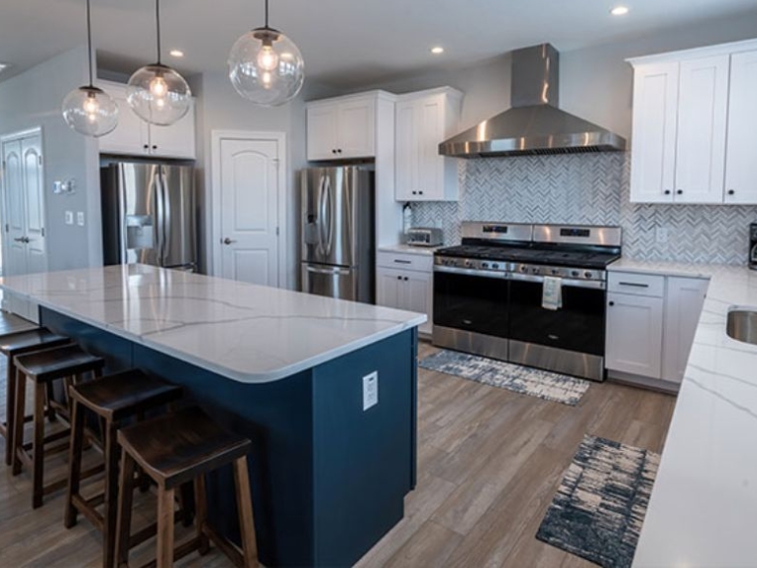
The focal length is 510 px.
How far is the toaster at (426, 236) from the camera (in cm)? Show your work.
Edges: (404, 237), (443, 237)
Actual size ≈ 39.4 cm
Size in the image = 443 - 404 = 39 px
Distance from the camera = focal length * actual size / size in the image = 510 * 39.4 / 39 = 515.2 cm
